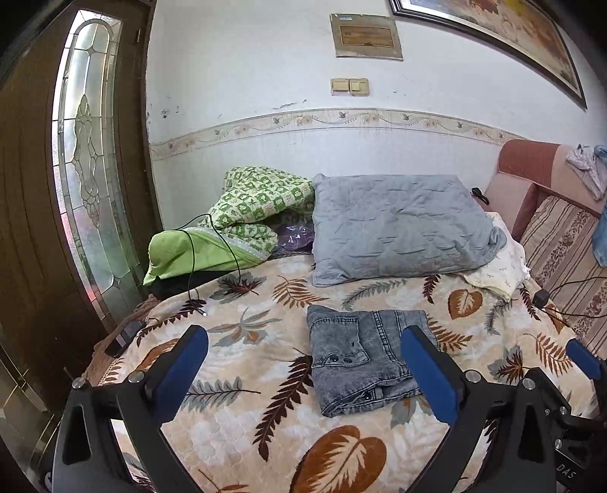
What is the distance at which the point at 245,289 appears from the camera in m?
0.683

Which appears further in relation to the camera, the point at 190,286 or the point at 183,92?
the point at 183,92

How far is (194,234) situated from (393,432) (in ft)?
2.278

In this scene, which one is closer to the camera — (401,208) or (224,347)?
(224,347)

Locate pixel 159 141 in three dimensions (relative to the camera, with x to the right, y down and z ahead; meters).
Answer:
(-0.809, -0.678, 1.010)

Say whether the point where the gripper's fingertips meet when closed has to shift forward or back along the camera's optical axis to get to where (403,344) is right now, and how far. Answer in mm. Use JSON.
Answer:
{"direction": "back", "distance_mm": 23}

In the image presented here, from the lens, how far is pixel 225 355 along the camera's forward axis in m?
0.437

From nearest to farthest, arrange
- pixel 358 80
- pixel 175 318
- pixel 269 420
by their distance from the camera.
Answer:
pixel 269 420
pixel 175 318
pixel 358 80

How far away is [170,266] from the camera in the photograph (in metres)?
0.655

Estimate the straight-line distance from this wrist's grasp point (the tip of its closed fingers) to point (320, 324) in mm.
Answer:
314

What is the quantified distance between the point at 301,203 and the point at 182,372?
30.77 inches

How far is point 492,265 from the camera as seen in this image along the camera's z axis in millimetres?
559

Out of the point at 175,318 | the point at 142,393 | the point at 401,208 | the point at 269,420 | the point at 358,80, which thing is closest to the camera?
the point at 142,393

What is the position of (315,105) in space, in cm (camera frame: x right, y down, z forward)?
(5.9, -71.3, 89.5)

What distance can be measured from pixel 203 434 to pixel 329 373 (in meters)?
0.232

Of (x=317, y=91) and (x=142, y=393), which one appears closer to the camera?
(x=142, y=393)

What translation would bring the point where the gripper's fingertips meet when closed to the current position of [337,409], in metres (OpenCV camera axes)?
(0.052, 0.188, 0.167)

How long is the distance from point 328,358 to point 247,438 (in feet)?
0.617

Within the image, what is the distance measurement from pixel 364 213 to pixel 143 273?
3.544 ft

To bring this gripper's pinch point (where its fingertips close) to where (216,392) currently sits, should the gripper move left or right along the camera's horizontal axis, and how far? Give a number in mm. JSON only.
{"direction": "left", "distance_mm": 155}

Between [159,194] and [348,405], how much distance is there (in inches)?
54.95

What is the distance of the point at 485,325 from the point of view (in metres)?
0.415

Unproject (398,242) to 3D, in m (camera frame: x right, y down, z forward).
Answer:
(0.278, -0.056, 0.638)

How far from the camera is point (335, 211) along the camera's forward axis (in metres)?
0.743

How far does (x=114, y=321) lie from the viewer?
769 millimetres

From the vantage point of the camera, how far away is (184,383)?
0.082 m

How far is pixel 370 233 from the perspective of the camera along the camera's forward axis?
671 millimetres
